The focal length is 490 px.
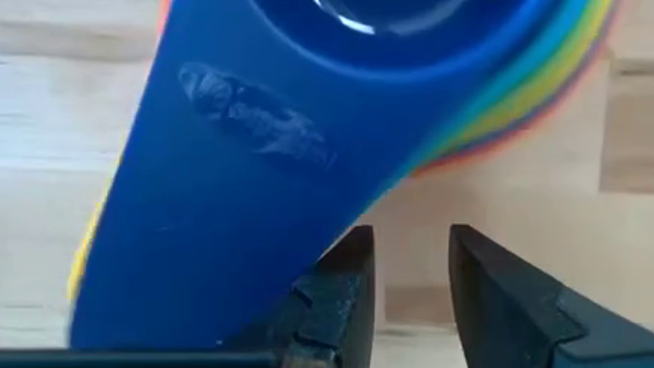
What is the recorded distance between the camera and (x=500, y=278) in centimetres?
7.6

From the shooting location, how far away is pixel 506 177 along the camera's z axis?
0.474 feet

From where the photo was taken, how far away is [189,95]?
0.079m

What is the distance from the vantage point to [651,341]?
58 mm

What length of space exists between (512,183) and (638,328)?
0.289 ft

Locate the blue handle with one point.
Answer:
(225,190)

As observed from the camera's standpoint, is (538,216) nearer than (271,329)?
No

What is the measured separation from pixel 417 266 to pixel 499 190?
0.034 m

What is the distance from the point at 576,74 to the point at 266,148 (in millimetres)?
105

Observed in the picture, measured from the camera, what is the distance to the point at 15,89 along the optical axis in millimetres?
155

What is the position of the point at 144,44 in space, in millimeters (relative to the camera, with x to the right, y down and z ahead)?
(-54, -42, 149)

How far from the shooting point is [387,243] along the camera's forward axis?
151mm

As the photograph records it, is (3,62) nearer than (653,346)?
No

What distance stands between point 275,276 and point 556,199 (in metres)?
0.098

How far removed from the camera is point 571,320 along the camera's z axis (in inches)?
2.45

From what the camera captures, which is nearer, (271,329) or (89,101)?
(271,329)

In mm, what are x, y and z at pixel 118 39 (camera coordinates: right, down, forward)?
(-62, -43, 149)

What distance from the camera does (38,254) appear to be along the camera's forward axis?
16.3 cm
